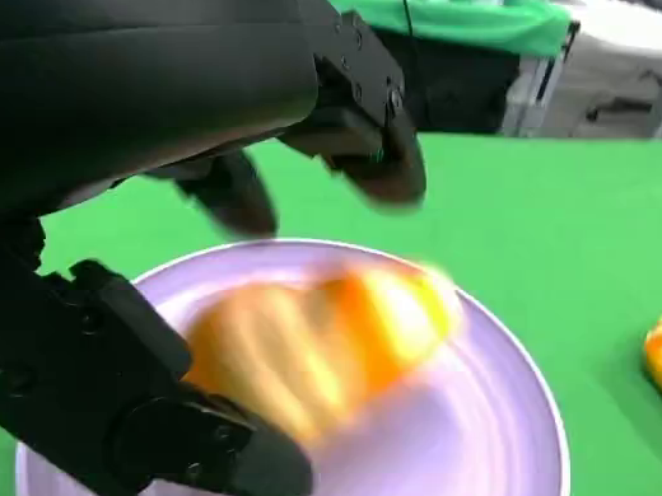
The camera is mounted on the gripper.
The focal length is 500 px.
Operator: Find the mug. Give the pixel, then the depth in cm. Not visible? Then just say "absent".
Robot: absent
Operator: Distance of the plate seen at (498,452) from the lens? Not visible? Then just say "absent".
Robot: 19.7 centimetres
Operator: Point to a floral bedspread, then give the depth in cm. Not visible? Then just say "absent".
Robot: absent
